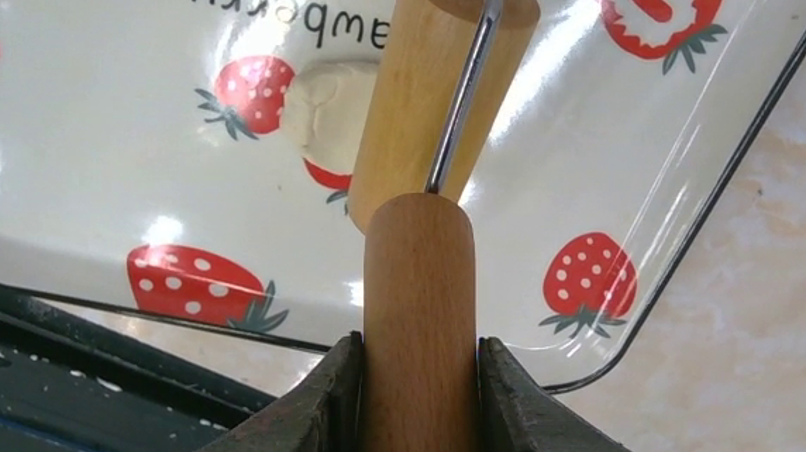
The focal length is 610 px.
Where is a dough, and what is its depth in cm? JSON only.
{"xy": [329, 93], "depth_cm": 25.2}
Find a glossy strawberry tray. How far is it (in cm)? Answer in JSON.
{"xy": [81, 61], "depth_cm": 24.4}
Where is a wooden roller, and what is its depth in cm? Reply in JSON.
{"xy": [437, 6], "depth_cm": 15.1}
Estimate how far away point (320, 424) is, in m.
0.091
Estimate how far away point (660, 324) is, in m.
0.332
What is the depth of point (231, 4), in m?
0.232
